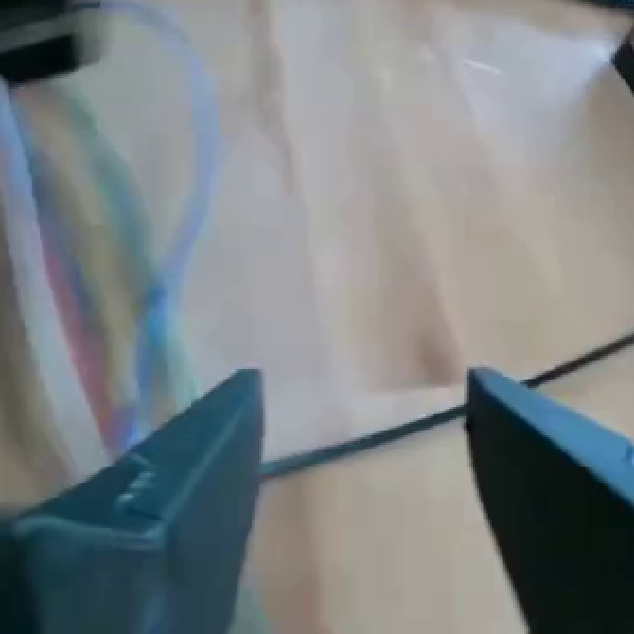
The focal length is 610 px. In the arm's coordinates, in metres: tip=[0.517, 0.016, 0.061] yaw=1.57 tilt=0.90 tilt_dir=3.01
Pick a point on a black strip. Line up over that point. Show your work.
Black strip: at (294, 464)
Where the gripper would land: (302, 491)
Error right in the picture ≈ -0.003 m
Error up in the picture ≈ 0.008 m
Picture right, in the arm's axes = (cos(yaw), sin(yaw)) = (cos(1.57), sin(1.57)) = (0.001, 1.000)
Picture up, in the arm's axes = (-sin(yaw), cos(yaw)) = (-1.000, 0.001)
Move = error right · picture right + error up · picture up = -0.003 · (0.001, 1.000) + 0.008 · (-1.000, 0.001) = (-0.008, -0.003) m
Target = tip + move = (0.517, 0.016) + (-0.008, -0.003) = (0.509, 0.013) m
Length of the move = √((-0.008)² + (-0.003)²) = 0.009 m
Lined up before moving (within 0.02 m)? 0.009 < 0.02, so yes
